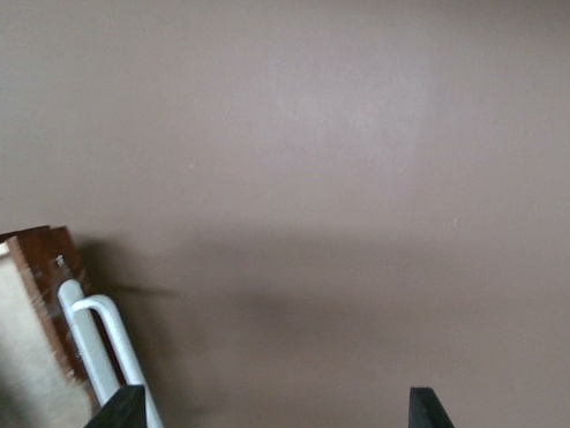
[request] How far does the camera sit from the drawer at (5, 343)?
[reply] 18.5 in
[request] what depth is point (526, 152) at
[reply] 20.5 in
[request] How far is point (126, 121) from me, looking through this camera?
[reply] 22.2 in
[request] Estimate depth: point (265, 100).
[reply] 21.3 in
[request] What's the distance from my viewpoint to point (450, 378)?
[reply] 22.6 in
